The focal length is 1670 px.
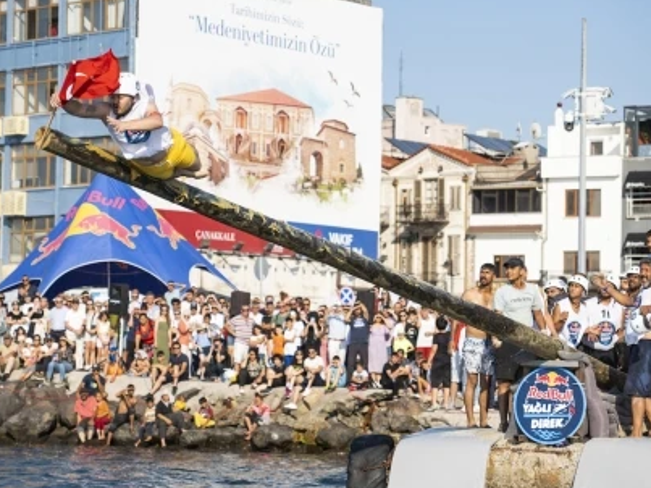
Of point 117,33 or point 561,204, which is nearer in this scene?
point 117,33

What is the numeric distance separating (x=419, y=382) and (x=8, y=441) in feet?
28.7

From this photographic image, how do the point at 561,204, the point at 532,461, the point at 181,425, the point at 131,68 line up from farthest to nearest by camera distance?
the point at 561,204
the point at 131,68
the point at 181,425
the point at 532,461

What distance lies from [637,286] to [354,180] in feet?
172

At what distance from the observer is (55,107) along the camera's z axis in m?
12.7

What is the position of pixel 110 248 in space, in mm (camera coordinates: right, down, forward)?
(-4730, 88, 36869)

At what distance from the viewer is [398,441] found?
59.7ft

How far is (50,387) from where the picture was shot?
123 feet

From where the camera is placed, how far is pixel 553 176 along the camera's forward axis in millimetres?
76202

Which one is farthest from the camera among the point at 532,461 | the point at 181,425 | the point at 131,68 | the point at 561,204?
the point at 561,204

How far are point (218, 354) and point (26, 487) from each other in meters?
12.1

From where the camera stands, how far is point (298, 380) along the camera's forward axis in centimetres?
3492

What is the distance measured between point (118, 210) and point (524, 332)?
852 inches

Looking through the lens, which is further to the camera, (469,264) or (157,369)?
(469,264)

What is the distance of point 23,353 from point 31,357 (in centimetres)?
27

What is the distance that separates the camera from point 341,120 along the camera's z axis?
7218 cm

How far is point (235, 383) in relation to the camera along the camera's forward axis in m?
36.3

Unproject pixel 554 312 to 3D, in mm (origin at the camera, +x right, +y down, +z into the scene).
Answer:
(2969, 889, 21521)

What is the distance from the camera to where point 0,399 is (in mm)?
36232

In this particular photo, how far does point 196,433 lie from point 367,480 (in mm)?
16532

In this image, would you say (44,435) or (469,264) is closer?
(44,435)

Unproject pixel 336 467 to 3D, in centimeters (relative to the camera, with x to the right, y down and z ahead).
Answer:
(20, 398, 2970)

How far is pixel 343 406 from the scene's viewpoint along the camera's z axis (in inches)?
1331
